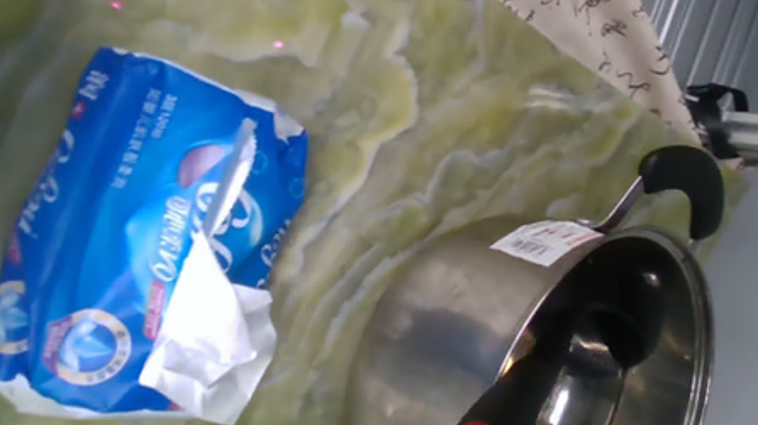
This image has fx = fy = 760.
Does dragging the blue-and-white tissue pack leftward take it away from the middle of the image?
Yes

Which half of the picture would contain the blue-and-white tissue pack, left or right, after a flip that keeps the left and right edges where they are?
Left

